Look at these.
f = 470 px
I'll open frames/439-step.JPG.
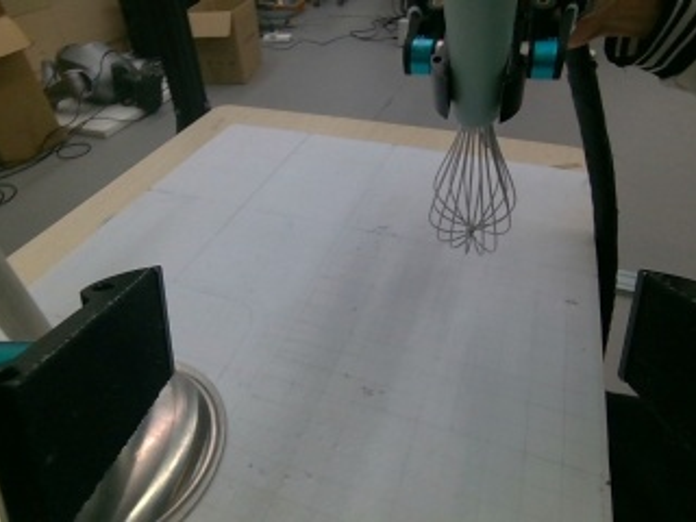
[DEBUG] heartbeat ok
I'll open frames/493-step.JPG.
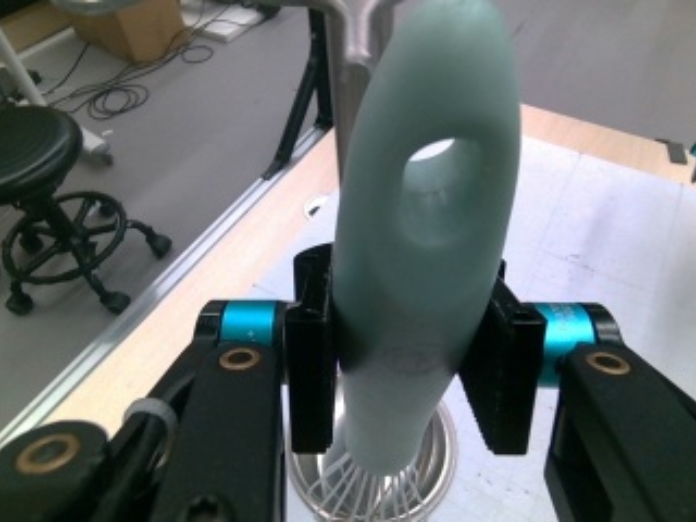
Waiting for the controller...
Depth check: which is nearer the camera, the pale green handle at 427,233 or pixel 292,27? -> the pale green handle at 427,233
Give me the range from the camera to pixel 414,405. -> ~11.1 cm
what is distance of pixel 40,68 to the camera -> ~200.1 cm
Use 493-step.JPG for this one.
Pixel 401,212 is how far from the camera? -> ~7.4 cm
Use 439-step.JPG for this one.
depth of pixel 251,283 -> ~43.7 cm
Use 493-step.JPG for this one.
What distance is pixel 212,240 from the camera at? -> ~138.4 cm
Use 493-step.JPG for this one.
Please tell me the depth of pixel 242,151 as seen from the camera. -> ~162.9 cm
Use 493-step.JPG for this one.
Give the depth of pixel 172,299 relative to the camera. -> ~52.8 cm
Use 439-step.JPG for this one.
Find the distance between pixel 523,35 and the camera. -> ~19.7 cm
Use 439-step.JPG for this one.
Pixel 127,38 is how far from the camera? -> ~290.9 cm
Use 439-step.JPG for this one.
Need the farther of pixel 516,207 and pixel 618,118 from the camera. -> pixel 618,118
